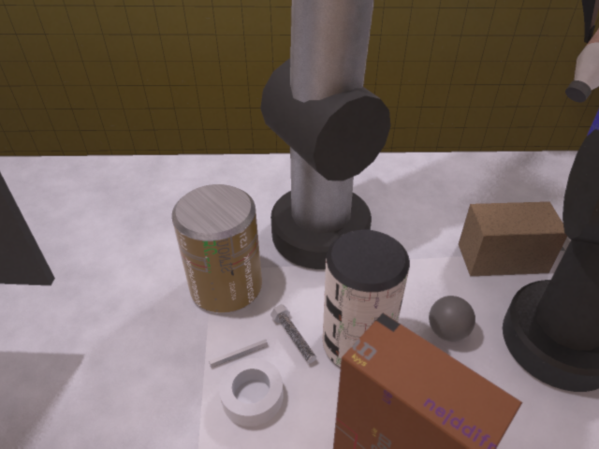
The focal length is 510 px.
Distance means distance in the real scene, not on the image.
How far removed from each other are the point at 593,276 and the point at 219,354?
32.3cm

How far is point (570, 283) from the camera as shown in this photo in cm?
39.9

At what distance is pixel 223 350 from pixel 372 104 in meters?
0.261

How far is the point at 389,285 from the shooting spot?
376mm

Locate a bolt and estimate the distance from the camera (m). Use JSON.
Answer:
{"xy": [299, 340], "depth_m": 0.467}

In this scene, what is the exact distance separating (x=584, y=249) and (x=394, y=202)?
0.894 feet

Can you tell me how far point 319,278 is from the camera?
53.8 centimetres

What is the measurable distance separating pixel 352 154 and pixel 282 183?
0.208m

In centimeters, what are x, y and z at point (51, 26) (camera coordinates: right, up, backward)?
(-39.4, 31.4, -82.4)

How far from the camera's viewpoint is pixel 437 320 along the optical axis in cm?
45.9

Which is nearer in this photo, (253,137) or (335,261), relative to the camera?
(335,261)

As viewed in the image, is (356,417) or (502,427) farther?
(356,417)

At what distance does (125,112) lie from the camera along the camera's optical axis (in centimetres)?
93.2

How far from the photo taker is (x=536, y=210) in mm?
520

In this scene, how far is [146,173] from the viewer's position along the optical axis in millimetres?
671

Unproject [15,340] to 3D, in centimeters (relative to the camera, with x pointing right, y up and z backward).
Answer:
(-26.5, -10.9, -48.6)

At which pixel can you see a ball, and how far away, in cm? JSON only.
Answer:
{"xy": [452, 318], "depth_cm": 45.2}

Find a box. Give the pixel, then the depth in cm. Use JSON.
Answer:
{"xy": [511, 238], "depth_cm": 49.9}

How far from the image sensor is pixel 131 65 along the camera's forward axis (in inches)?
34.24
